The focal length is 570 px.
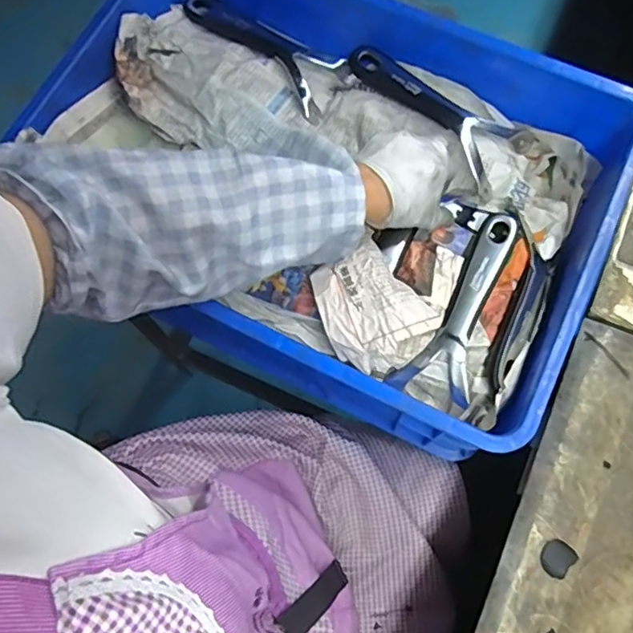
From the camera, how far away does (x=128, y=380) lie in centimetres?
123.6

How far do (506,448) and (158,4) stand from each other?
0.56 metres

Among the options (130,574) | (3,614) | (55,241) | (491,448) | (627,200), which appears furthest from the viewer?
(627,200)

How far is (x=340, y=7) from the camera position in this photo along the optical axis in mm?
602

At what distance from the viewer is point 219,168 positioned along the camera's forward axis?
0.40 m

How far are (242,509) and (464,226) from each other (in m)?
0.33

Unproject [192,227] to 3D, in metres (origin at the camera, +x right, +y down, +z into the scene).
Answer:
(-0.082, -0.058, 0.387)

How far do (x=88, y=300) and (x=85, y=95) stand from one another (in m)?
0.28

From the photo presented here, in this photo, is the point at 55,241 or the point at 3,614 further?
the point at 55,241

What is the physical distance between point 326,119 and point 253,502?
15.54 inches

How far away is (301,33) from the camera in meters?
0.64

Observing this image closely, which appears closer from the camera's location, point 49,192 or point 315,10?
point 49,192

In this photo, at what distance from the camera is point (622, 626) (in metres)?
0.40

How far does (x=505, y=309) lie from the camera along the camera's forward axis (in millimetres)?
513

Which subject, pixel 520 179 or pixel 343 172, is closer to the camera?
pixel 343 172

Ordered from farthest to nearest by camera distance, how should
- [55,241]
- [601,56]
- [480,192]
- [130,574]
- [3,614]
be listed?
[601,56] > [480,192] > [55,241] > [130,574] > [3,614]

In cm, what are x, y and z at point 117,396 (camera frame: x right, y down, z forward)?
(-41.8, 17.1, 123.0)

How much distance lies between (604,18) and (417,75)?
113.5 centimetres

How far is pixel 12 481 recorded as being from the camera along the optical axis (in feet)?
0.72

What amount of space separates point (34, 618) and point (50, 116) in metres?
0.47

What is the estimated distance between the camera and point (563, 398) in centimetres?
45.8

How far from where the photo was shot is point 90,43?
1.850ft

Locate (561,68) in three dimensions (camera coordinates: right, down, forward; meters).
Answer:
(0.225, -0.226, 0.524)
